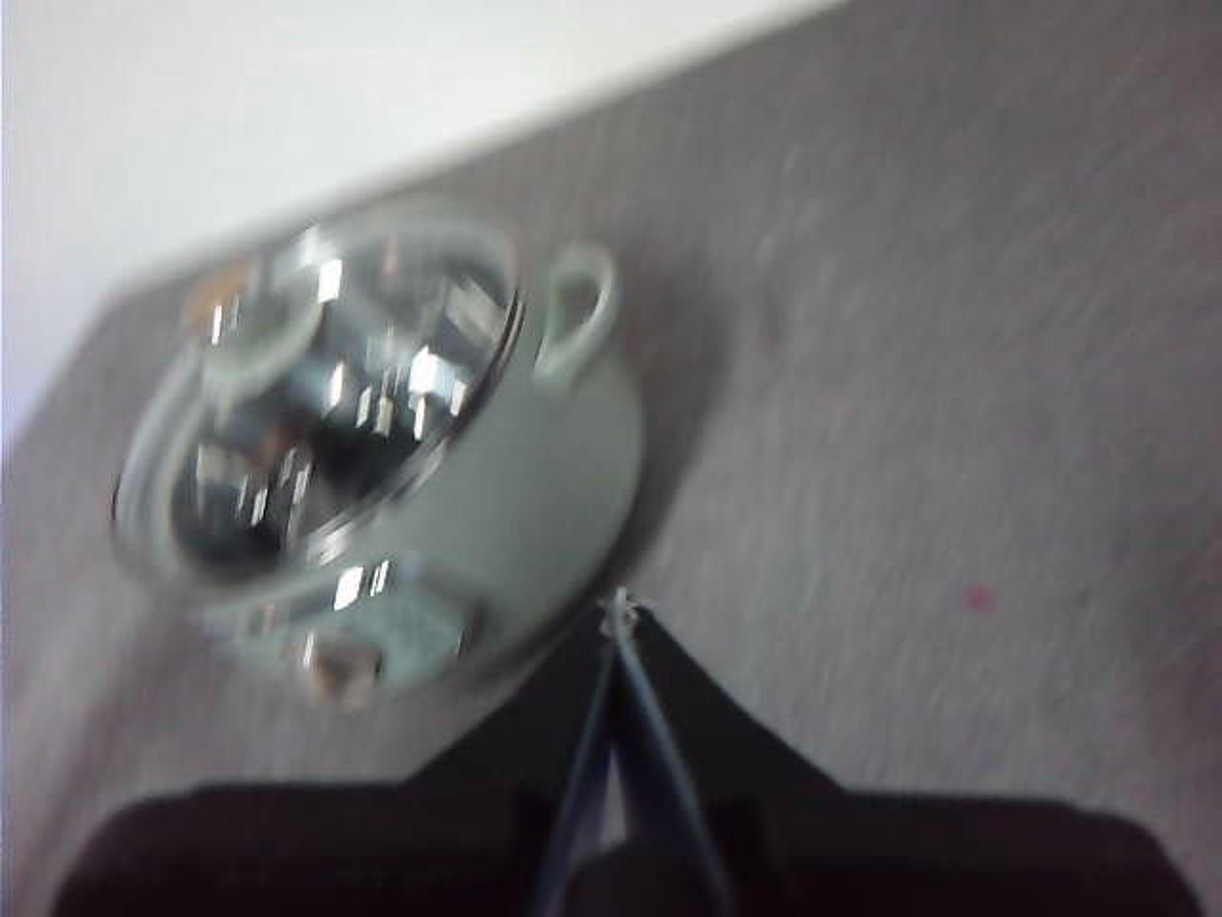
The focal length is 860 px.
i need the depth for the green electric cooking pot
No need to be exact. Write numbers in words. Nineteen inches.
